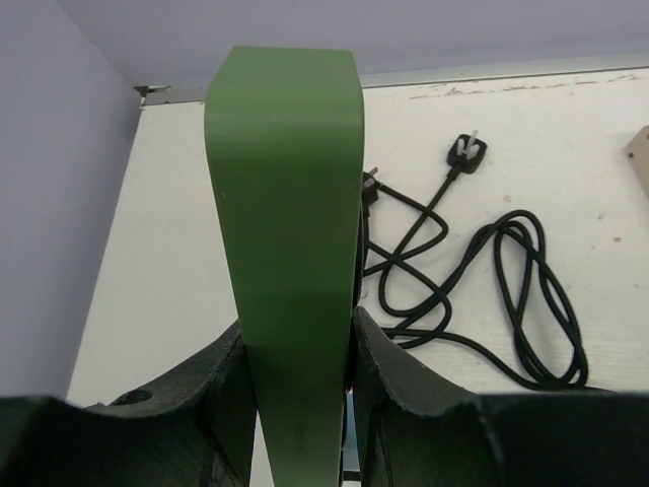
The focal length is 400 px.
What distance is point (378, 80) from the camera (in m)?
0.505

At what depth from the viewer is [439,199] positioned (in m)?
0.422

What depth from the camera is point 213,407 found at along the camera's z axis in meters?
0.074

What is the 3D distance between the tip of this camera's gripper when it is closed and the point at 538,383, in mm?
286

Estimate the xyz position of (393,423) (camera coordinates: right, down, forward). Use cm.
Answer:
(1.0, 2.9, 6.4)

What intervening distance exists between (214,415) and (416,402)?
38 mm

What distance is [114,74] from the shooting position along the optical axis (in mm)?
546

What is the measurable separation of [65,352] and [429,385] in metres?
0.518

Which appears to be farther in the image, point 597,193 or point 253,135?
point 597,193

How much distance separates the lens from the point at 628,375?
0.341m

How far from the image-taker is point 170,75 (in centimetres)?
55.4

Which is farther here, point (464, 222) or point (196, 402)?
point (464, 222)

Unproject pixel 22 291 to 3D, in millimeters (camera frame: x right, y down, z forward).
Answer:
(-326, 47, 413)

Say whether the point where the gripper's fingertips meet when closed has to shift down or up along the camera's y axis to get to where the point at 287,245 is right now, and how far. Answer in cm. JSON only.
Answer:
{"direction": "up", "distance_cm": 2.5}

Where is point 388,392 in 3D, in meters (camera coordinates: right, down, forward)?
(0.011, 0.027, 0.074)

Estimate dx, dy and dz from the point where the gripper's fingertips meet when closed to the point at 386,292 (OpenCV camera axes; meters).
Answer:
(0.065, 0.022, 0.254)

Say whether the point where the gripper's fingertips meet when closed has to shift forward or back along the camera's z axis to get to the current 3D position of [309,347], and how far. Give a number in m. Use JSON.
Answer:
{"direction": "back", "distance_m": 0.039}

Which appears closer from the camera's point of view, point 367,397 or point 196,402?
point 196,402

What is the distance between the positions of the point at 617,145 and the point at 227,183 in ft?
1.569

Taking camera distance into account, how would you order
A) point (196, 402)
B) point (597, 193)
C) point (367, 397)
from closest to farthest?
point (196, 402) → point (367, 397) → point (597, 193)

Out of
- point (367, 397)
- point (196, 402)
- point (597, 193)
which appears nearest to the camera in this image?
point (196, 402)

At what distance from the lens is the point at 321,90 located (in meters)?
0.075

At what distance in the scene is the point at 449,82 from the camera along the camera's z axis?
48.4 cm

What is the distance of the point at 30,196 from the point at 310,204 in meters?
0.471

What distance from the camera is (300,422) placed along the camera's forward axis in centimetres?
13.1

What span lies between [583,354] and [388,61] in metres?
0.394

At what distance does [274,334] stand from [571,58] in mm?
530
